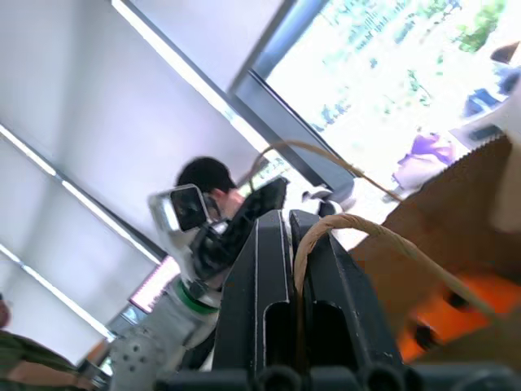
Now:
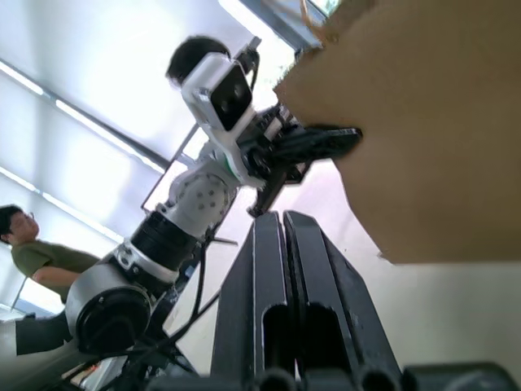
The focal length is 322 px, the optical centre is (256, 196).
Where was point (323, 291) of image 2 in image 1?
on the gripper
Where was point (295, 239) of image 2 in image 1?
on the gripper
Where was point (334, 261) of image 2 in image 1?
on the gripper
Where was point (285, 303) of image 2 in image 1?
on the gripper
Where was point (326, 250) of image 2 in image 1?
on the gripper
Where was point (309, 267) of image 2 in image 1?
on the gripper
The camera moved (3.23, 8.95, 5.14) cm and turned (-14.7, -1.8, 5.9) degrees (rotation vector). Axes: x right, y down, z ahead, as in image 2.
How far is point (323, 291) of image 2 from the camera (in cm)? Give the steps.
Match in image 1: it moves with the camera, so can't triangulate
Depth by eye: about 6.4 cm
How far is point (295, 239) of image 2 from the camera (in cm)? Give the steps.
Match in image 1: it moves with the camera, so can't triangulate
Depth by eye: about 7.5 cm
